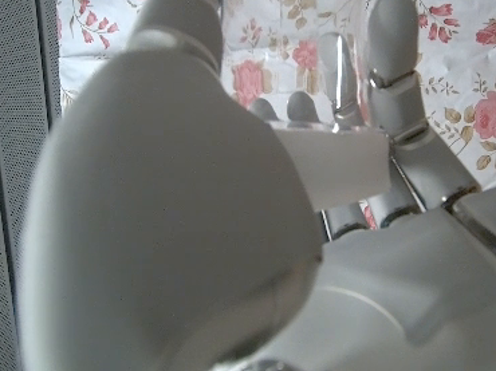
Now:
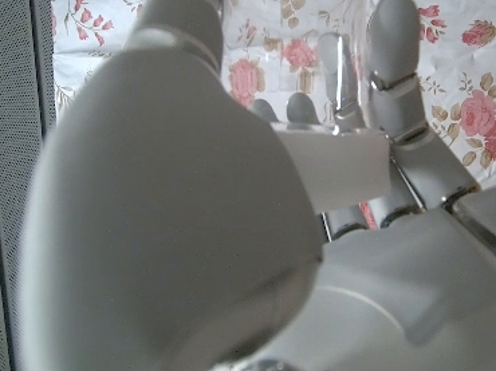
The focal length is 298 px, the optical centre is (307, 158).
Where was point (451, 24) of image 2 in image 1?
[464, 23]
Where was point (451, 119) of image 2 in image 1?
[464, 122]
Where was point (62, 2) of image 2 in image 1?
[67, 4]
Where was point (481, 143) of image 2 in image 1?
out of view
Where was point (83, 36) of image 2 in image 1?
[89, 39]
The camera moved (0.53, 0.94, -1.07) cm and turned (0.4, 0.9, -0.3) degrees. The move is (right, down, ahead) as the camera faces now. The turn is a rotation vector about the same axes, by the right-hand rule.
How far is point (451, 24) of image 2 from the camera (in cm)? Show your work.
Same point in image 1: (464, 23)
Lens distortion: small, but non-square pixels can throw off triangulation
Depth by eye ≈ 44.4 cm
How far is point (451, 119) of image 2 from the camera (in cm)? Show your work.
Same point in image 1: (464, 122)
Lens distortion: small
Without the rotation = (464, 122) rotated by (-0.4, -0.9, 0.3) degrees = (458, 125)
Disparity in x = 458 − 451 = 7 px, too small to triangulate
Depth by eye ≈ 45.4 cm
